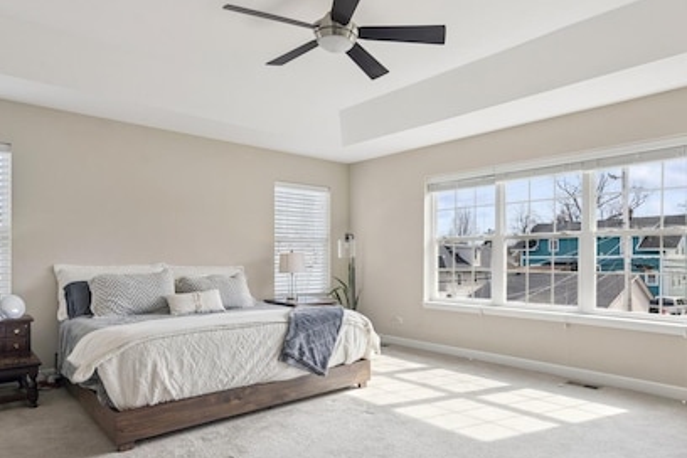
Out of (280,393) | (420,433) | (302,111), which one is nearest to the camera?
(420,433)

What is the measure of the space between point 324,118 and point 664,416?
434cm

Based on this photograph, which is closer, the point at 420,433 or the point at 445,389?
the point at 420,433

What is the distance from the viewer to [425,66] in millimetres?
4379

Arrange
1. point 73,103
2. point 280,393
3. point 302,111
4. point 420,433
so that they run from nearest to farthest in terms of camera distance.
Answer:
point 420,433 < point 280,393 < point 73,103 < point 302,111

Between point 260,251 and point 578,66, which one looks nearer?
point 578,66

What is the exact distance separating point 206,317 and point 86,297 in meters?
1.47

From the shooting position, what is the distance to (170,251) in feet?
18.0

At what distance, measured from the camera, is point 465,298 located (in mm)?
5806

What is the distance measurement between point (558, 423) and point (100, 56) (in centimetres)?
462

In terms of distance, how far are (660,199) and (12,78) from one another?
5.43 meters

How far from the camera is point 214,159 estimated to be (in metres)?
5.90

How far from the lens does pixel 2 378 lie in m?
3.83

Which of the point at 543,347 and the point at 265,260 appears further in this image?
the point at 265,260

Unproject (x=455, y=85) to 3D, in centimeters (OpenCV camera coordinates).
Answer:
(107, -135, 468)

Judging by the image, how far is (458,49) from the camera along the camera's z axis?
4.01m

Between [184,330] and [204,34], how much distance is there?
7.25 feet

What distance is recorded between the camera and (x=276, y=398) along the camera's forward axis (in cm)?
374

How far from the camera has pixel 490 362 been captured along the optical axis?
5.24m

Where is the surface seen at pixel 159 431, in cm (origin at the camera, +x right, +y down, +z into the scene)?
(-119, 132, 313)

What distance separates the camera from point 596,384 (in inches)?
170

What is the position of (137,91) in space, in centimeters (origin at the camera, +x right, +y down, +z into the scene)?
(-182, -120, 452)

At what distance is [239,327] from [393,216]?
3408 mm
